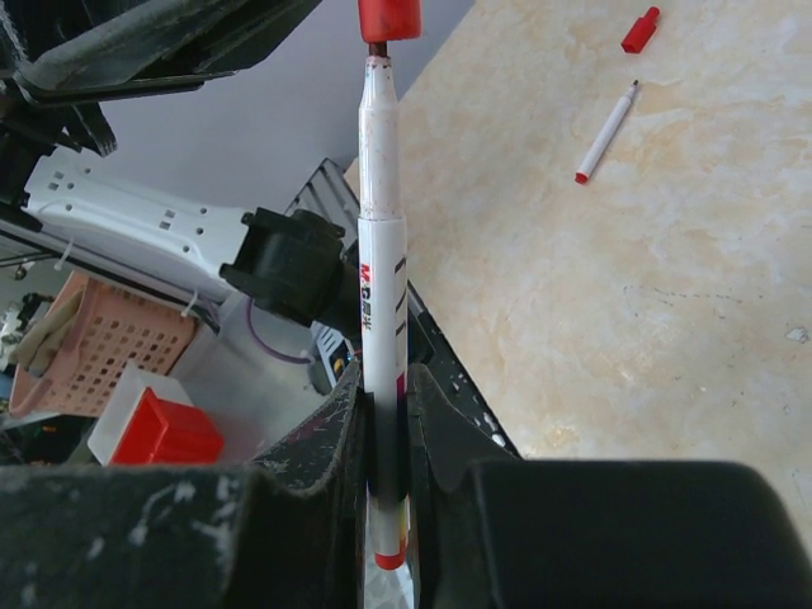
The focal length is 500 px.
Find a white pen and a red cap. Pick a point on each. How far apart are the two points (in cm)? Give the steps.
White pen: at (599, 146), depth: about 37.5 cm
Red cap: at (643, 26), depth: about 38.1 cm
Offset in the image plane: about 10.3 cm
Depth offset = 38.1 - 37.5 = 0.6 cm
Total distance = sqrt(offset in the image plane^2 + depth offset^2) = sqrt(10.3^2 + 0.6^2) = 10.3 cm
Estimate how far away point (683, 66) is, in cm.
35.5
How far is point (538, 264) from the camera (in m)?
0.383
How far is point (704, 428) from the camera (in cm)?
26.5
